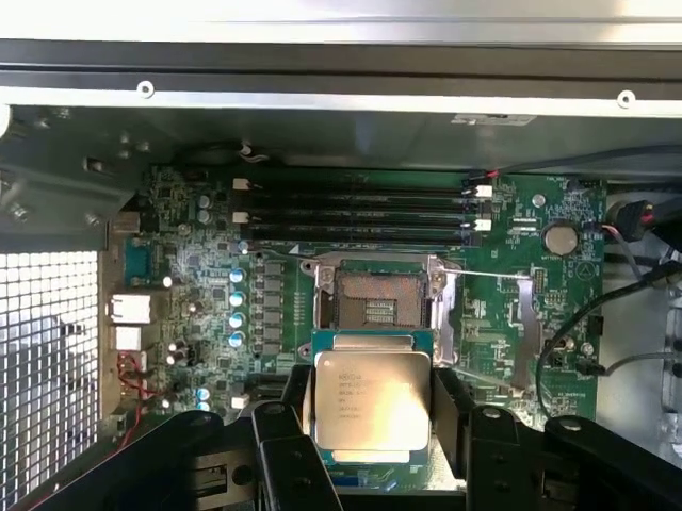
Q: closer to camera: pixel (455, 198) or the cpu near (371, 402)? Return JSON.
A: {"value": "cpu near (371, 402)"}
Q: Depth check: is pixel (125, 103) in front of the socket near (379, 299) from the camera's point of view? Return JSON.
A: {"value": true}
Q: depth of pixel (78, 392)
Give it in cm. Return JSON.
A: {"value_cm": 22.4}
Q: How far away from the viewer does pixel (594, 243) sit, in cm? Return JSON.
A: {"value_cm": 27.1}
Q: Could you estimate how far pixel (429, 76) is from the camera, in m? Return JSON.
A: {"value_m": 0.120}
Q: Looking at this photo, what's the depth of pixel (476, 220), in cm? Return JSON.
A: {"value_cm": 25.7}
